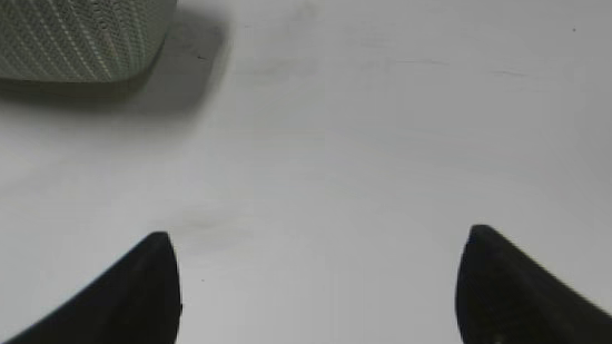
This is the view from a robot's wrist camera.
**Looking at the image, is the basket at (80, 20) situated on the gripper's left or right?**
left

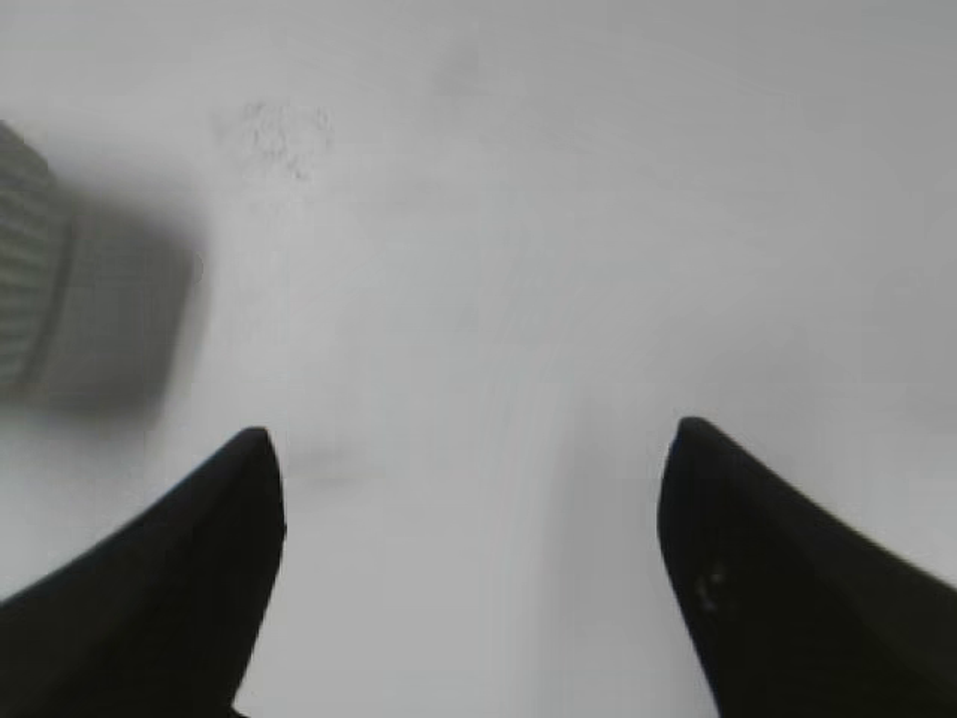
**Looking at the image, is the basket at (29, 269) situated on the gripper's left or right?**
left

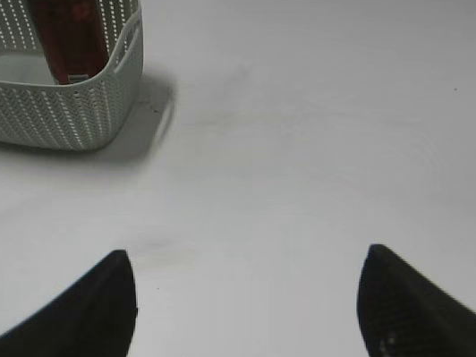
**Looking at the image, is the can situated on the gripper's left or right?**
left

